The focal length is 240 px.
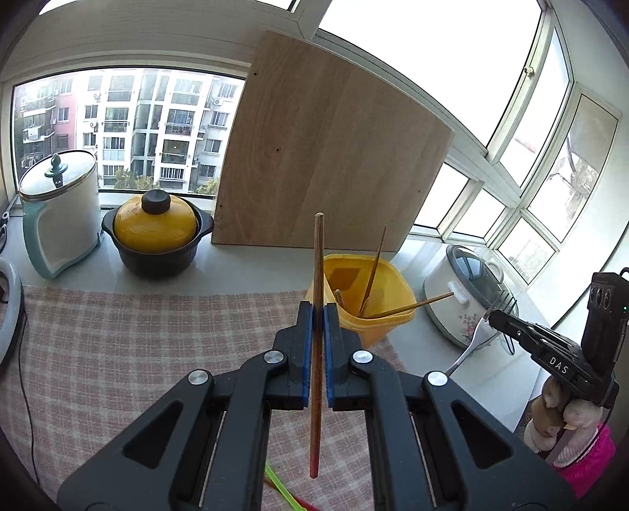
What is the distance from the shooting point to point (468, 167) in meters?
0.71

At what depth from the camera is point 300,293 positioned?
0.45m

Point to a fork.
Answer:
(474, 342)

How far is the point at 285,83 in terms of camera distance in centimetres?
33.2

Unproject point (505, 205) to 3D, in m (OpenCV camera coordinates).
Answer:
(1.219, -0.276, 1.189)

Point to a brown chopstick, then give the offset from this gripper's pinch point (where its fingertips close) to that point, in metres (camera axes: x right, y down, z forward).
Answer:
(317, 275), offset (0.001, -0.020, 0.006)

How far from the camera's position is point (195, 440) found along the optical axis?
0.04 metres

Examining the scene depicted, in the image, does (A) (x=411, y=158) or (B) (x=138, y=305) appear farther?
(A) (x=411, y=158)

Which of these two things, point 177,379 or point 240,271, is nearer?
point 177,379

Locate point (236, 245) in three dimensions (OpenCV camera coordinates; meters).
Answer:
(-0.164, -0.006, 0.482)

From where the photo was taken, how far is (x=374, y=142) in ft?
1.54

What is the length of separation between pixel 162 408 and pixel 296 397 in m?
0.04

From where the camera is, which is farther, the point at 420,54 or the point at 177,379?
the point at 420,54

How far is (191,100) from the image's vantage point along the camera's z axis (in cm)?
37.9

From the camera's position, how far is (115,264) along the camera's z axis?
0.31 meters

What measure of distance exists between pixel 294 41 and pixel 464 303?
583 mm

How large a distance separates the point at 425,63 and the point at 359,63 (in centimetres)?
24.6

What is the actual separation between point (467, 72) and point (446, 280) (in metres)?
0.68

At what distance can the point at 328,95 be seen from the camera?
1.221 ft
